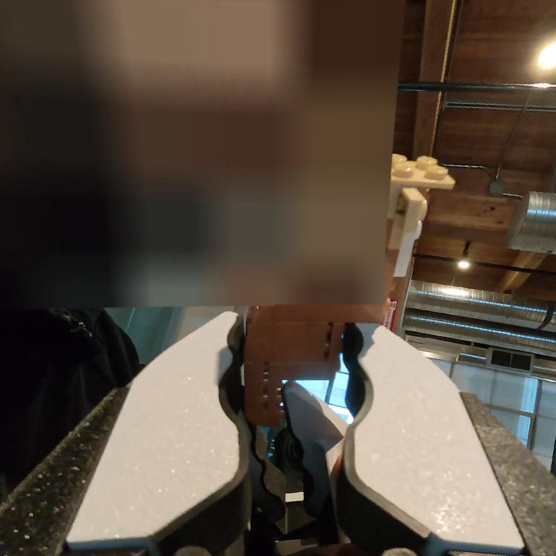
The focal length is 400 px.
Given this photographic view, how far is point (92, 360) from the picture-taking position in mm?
289

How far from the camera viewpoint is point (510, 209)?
333.0 cm

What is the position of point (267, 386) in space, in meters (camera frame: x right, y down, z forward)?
(-0.003, 0.037, 0.127)

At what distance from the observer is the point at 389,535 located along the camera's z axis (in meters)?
0.061

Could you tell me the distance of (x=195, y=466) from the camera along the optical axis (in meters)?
0.070

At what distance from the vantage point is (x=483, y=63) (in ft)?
8.962

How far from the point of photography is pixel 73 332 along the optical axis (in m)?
0.255

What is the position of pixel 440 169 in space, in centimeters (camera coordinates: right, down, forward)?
(4.0, -2.5, 10.1)

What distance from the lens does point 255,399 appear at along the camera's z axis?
129 mm

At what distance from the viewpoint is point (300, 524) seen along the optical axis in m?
0.182

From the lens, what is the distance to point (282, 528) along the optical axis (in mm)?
177
